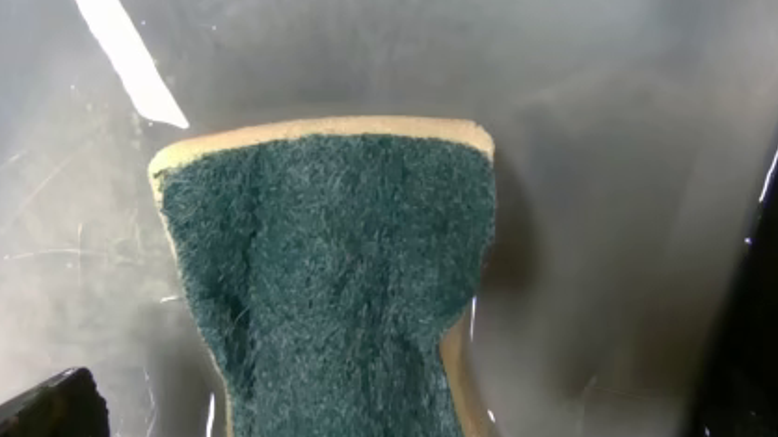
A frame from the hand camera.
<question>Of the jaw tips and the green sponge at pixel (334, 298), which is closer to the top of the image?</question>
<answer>The green sponge at pixel (334, 298)</answer>
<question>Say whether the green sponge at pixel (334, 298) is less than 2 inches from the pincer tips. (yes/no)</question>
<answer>Yes</answer>
